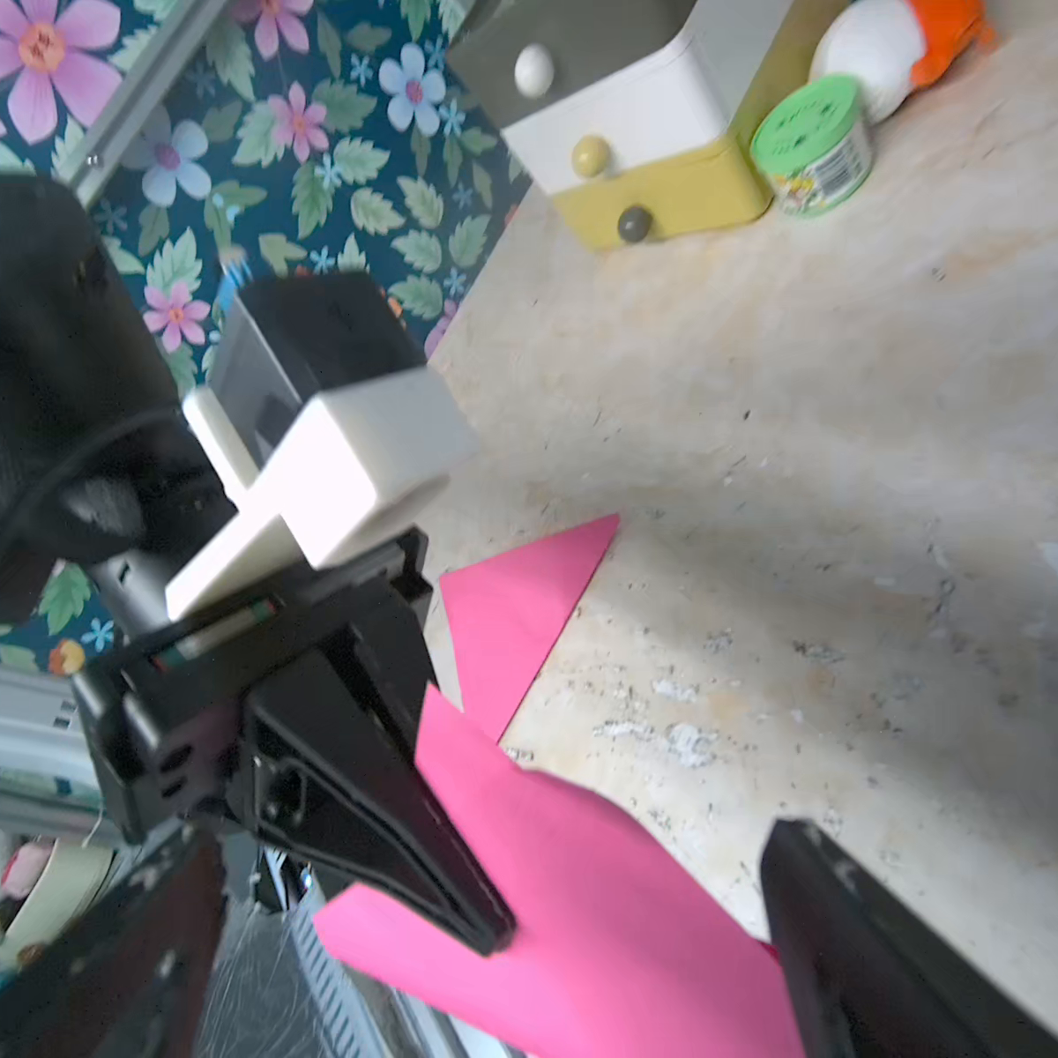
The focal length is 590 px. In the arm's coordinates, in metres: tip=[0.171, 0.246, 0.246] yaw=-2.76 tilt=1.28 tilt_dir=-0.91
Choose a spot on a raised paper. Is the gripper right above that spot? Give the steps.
Raised paper: pixel (596, 878)
Where the gripper would land: (638, 900)
Offset right in the picture ≈ -0.008 m
Offset up in the picture ≈ 0.004 m
Picture right, in the arm's axes = (cos(yaw), sin(yaw)) = (cos(-2.76), sin(-2.76)) = (-0.928, -0.372)
Picture up, in the arm's axes = (-sin(yaw), cos(yaw)) = (0.372, -0.928)
Move = offset right × picture right + offset up × picture up = -0.008 × (-0.928, -0.372) + 0.004 × (0.372, -0.928) = (0.009, -0.001) m
New position = tip + move = (0.171, 0.246) + (0.009, -0.001) = (0.180, 0.245) m
Distance to move = √(0.009² + (-0.001)²) = 0.009 m
Lined up (within 0.02 m)? 0.009 < 0.02, so yes
